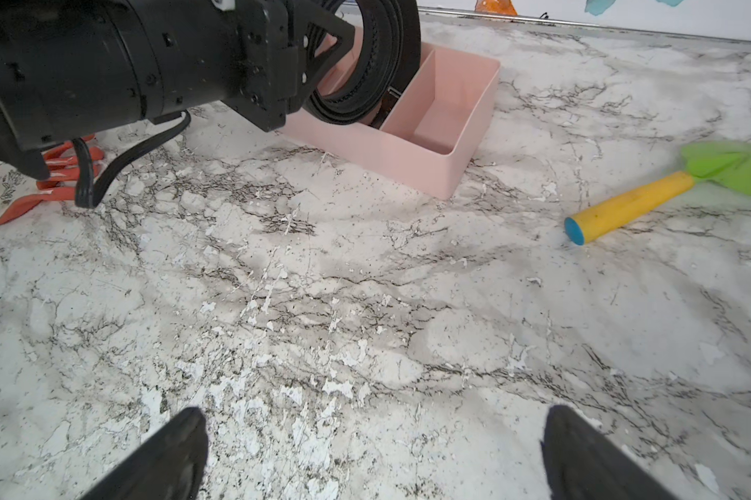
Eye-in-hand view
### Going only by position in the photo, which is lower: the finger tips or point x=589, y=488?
In the photo, point x=589, y=488 appears lower than the finger tips.

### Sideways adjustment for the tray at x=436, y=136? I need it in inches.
The left-right offset of the tray at x=436, y=136 with respect to the end effector is 3.0 inches to the right.

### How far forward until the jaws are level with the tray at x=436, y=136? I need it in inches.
The remaining forward travel before the fingers are even with the tray at x=436, y=136 is 12.9 inches.

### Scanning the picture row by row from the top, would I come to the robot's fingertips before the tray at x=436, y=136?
No.

